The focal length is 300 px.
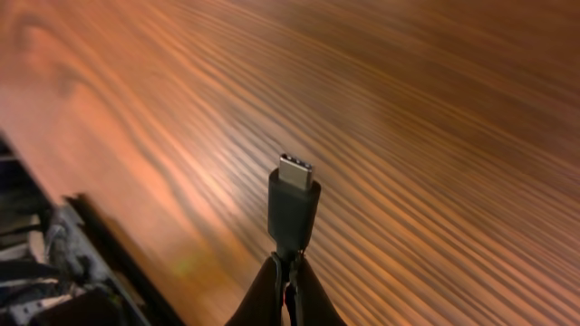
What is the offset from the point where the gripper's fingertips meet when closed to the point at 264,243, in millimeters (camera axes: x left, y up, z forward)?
(16, -24, 119)

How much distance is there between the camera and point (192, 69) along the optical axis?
231mm

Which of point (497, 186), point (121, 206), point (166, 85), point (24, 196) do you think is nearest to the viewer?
point (497, 186)

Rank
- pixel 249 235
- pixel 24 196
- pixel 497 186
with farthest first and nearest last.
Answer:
pixel 24 196
pixel 249 235
pixel 497 186

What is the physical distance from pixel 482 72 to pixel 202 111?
184 mm

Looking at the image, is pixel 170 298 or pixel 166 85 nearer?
pixel 166 85

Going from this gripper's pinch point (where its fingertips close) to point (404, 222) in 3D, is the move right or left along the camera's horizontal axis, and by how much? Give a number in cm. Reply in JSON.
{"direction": "right", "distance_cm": 6.5}

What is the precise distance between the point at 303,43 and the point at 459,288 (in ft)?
0.54

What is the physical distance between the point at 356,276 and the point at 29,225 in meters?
2.74

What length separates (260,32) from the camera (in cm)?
19.6

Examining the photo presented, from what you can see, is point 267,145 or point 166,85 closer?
point 267,145

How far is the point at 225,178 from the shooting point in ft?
0.74

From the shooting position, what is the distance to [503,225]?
0.14 m

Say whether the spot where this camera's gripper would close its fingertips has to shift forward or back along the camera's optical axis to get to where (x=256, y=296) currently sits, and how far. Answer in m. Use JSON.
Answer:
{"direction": "back", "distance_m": 0.029}

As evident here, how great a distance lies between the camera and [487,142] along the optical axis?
0.458 ft

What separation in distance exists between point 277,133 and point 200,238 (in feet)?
0.39

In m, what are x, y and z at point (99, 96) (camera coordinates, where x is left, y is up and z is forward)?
(0.195, 0.069, 0.303)

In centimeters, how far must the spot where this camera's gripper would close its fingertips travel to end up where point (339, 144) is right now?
9.9

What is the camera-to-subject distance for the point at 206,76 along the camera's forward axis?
225 mm

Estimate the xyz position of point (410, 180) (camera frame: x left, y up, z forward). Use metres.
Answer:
(-0.067, -0.010, 0.159)

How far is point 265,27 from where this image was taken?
0.19 metres

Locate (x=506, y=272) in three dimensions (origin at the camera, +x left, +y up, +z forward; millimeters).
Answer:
(-106, -53, 141)

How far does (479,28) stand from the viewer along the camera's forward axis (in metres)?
0.14

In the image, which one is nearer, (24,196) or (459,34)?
(459,34)

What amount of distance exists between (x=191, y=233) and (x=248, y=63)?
0.15 m

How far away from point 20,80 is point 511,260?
0.56 meters

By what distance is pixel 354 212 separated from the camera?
176mm
